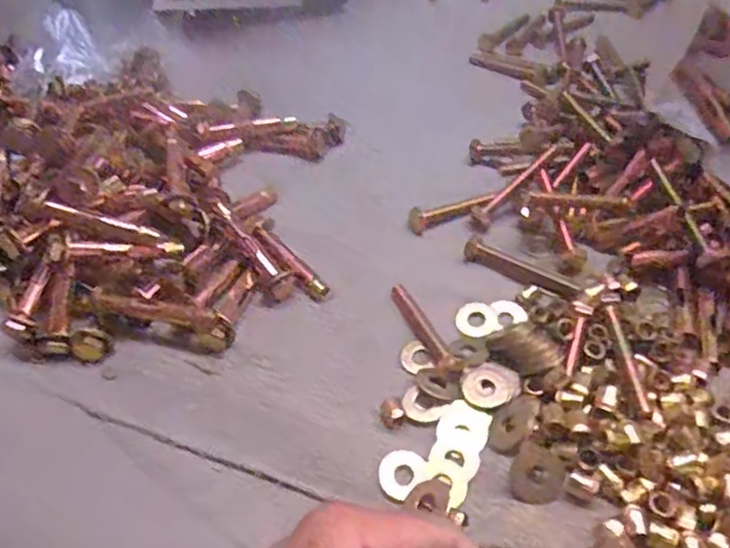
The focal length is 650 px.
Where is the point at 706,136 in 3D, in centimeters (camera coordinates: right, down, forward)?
(18.7, -7.6, 35.6)

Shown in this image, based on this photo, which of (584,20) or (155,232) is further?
(584,20)

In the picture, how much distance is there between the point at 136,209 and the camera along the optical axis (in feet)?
1.126

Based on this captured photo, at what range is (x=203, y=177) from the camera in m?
0.377

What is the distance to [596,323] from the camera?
304 millimetres

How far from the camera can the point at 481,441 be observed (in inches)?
10.99

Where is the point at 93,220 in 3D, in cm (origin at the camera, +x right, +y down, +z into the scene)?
(-13.6, -2.7, 32.4)

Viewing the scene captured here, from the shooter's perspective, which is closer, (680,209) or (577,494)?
(577,494)

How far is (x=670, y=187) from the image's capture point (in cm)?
33.4

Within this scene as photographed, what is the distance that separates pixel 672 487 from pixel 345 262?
19.6cm

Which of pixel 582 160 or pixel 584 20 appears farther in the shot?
pixel 584 20

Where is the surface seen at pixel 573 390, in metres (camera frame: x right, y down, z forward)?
(0.089, 0.050, 0.278)

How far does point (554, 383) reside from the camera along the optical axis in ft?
0.923

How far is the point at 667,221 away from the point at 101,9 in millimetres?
423

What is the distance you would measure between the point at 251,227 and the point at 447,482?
17.1 centimetres

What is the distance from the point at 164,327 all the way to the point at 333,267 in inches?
3.78

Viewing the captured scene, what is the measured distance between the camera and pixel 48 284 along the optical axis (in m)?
0.315

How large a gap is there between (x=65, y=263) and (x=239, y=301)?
0.085 m

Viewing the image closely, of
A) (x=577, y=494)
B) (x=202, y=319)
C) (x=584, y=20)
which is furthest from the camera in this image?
(x=584, y=20)

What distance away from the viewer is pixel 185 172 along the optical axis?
0.370 metres

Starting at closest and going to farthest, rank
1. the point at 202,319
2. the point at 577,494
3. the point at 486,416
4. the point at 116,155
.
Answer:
the point at 577,494 → the point at 486,416 → the point at 202,319 → the point at 116,155

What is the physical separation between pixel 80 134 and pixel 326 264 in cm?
16.0

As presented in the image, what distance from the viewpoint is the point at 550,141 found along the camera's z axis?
1.277 feet
